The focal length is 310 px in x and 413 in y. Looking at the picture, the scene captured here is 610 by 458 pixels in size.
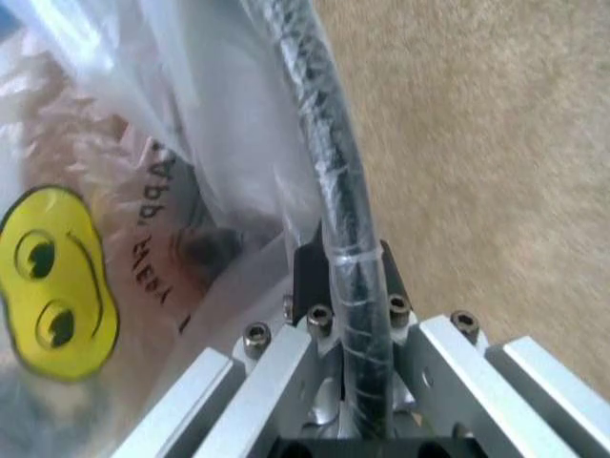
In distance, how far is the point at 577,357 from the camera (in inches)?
12.77

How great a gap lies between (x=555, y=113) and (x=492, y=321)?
0.643 feet

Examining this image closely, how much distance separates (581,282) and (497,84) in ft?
0.639

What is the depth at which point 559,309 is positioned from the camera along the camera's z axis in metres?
0.334

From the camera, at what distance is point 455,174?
0.389m

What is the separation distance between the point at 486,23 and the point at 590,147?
16.2 cm

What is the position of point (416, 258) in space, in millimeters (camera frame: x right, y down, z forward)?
(146, 25, 393)

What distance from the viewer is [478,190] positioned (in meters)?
0.378

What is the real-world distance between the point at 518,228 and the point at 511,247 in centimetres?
1.9

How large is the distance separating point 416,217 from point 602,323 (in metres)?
0.205

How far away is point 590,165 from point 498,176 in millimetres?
89

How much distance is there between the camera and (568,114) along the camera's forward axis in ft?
1.151

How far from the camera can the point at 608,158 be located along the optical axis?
13.13 inches

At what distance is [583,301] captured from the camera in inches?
12.89

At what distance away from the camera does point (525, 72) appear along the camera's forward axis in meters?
0.369

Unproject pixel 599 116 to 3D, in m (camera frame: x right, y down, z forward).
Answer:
(0.331, -0.096, 0.340)

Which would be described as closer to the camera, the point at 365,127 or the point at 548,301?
the point at 548,301

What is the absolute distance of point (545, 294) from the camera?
1.116ft

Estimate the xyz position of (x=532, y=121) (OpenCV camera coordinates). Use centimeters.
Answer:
(27.4, -9.8, 36.3)
